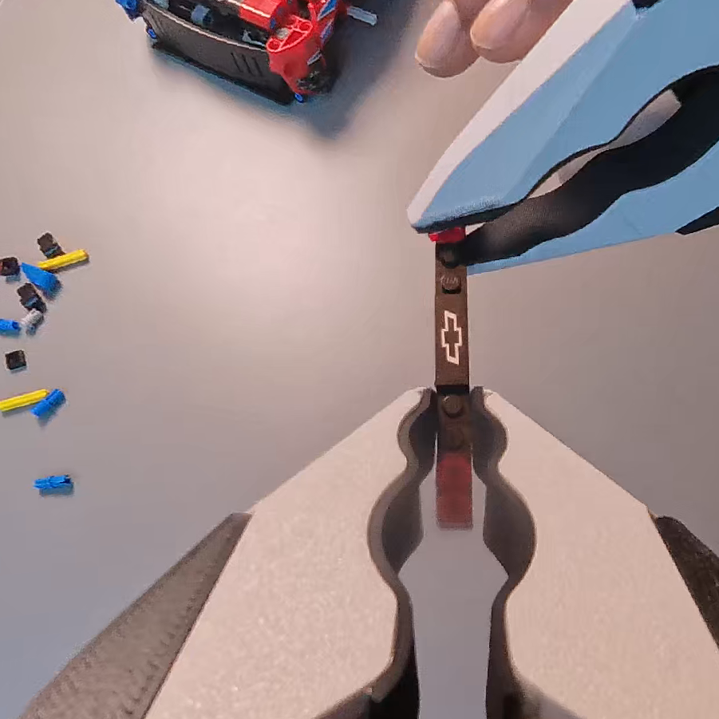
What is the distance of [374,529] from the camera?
3.59 inches

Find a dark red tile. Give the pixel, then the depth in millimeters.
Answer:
[453, 491], 141 millimeters

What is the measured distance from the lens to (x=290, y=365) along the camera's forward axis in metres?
0.324

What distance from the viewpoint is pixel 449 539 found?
27.6cm

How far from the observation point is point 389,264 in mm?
336

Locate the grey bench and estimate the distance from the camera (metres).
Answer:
(203, 187), 0.372 metres

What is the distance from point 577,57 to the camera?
135mm

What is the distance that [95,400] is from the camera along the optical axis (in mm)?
333

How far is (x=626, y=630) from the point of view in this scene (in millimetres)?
69

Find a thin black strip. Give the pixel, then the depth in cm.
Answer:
[452, 337], 15.3 cm

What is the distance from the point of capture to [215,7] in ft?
1.162
